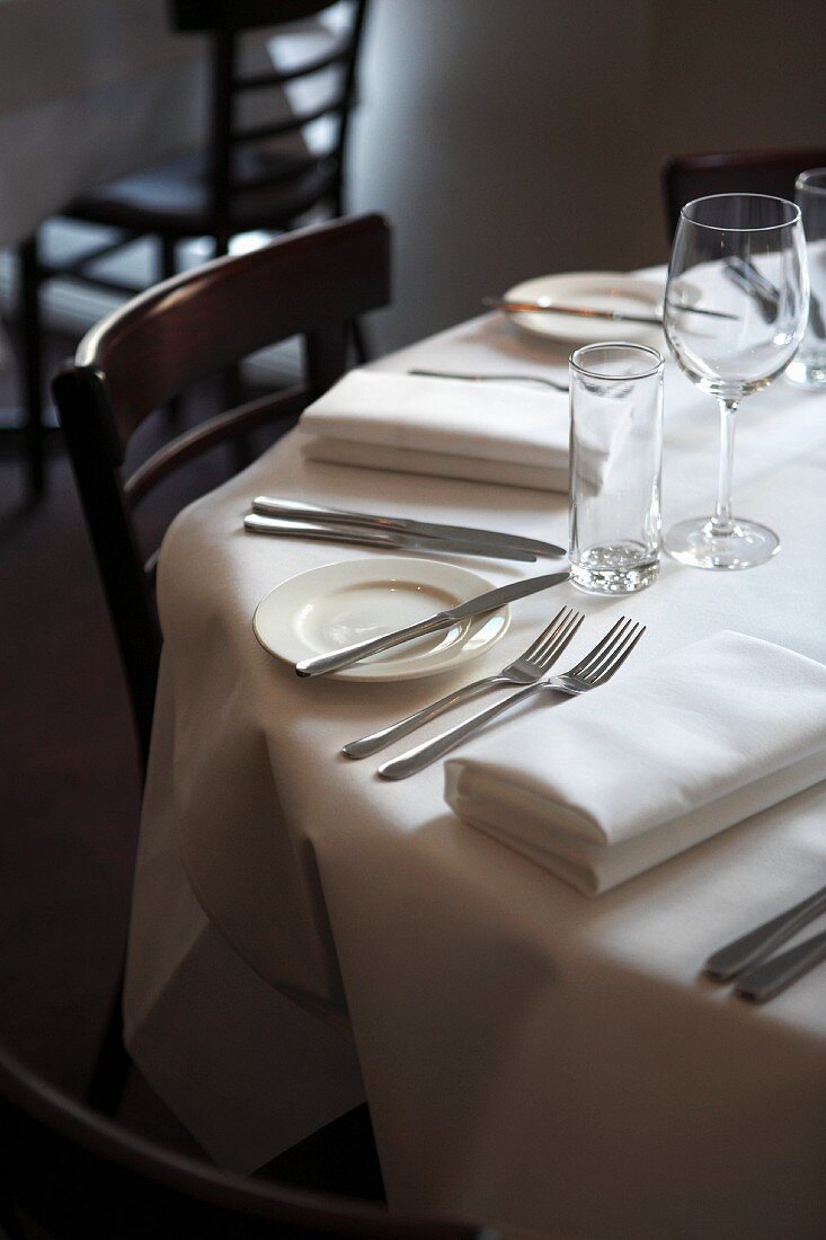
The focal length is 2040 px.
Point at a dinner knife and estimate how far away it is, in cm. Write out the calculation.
Pixel: (399, 524)
Edges: (254, 503), (566, 552)
Apparent span = √((566 − 254)² + (552 − 503)²) = 316 px
Real span ≈ 17.6 cm
Distance = focal length × real span ÷ apparent span = 2040 × 17.6 ÷ 316 = 113.6 cm
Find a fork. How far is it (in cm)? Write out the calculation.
Pixel: (557, 683)
Edges: (381, 776), (644, 631)
Apparent span = √((644 − 381)² + (776 − 631)²) = 300 px
Real span ≈ 14.6 cm
Distance = focal length × real span ÷ apparent span = 2040 × 14.6 ÷ 300 = 99.3 cm
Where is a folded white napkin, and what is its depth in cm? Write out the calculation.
Pixel: (443, 430)
Edges: (301, 417), (567, 442)
Apparent span = √((567 − 301)² + (442 − 417)²) = 267 px
Real span ≈ 15.7 cm
Distance = focal length × real span ÷ apparent span = 2040 × 15.7 ÷ 267 = 120.0 cm
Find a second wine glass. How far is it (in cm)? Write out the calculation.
Pixel: (735, 338)
Edges: (719, 566), (742, 194)
Apparent span = √((742 − 719)² + (566 − 194)²) = 373 px
Real span ≈ 19.8 cm
Distance = focal length × real span ÷ apparent span = 2040 × 19.8 ÷ 373 = 108.3 cm
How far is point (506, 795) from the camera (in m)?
0.885
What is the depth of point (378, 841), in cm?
90.2
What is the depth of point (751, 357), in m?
1.091
